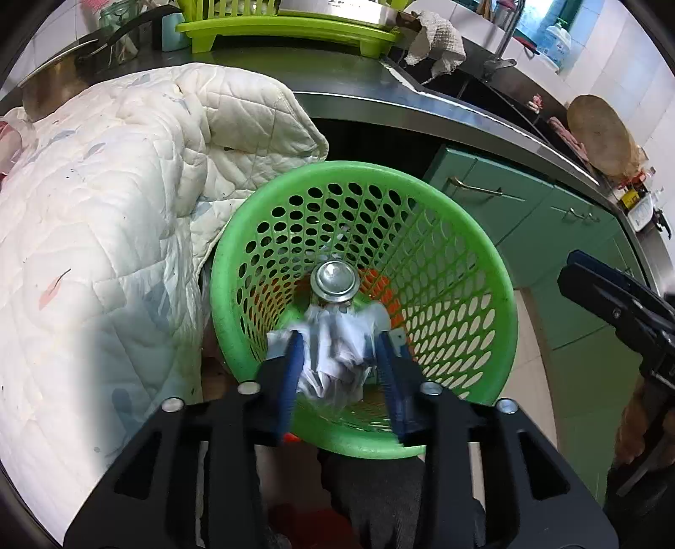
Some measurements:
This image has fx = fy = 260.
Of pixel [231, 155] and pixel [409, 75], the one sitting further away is pixel [409, 75].
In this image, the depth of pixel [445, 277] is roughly 30.1 cm.
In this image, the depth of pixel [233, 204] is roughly 33.1 cm.
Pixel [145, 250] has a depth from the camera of 12.9 cm.
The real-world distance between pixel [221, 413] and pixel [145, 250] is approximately 12.2 cm.
